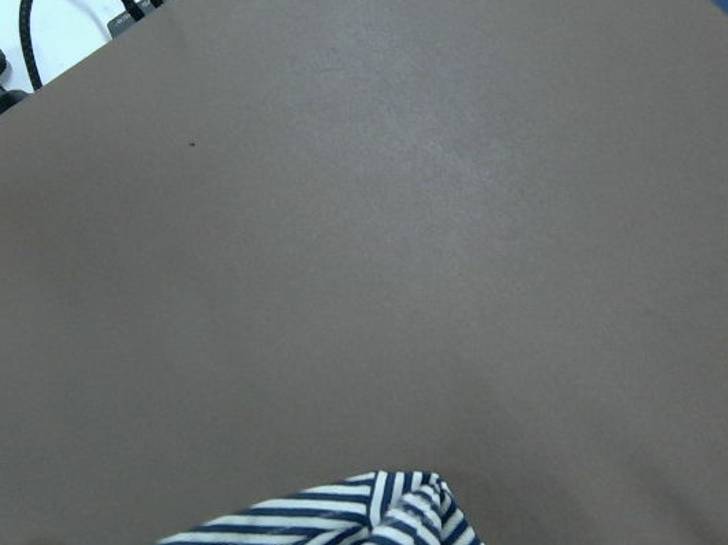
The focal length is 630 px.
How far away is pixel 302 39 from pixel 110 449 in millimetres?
193

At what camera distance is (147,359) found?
25.6 centimetres

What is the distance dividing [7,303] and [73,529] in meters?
0.10

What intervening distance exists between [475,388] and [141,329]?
0.14m

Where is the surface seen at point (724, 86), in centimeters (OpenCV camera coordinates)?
(14.0, -7.2, 24.3)

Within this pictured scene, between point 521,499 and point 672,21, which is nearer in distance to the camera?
point 521,499

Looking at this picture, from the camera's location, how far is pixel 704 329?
21.9cm

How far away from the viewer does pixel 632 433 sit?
0.699 ft

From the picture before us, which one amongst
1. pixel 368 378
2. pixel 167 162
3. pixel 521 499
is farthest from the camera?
pixel 167 162

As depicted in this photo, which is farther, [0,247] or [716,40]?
[0,247]

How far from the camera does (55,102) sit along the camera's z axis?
305mm

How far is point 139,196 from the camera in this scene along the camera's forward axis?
28.0cm

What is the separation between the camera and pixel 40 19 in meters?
0.45

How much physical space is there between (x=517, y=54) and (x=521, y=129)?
0.117 ft

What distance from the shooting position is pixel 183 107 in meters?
0.29

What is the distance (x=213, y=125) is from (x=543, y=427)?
0.19 m

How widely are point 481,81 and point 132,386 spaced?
0.621 feet

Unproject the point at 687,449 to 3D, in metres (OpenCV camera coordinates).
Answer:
(0.107, 0.059, 0.208)

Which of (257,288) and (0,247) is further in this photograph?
(0,247)

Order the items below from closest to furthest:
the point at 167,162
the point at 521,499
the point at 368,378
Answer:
1. the point at 521,499
2. the point at 368,378
3. the point at 167,162

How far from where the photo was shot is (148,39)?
1.004 feet

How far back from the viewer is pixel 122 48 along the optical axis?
0.31 meters

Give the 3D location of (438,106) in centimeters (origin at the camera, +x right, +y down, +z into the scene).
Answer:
(3.1, -7.0, 26.5)
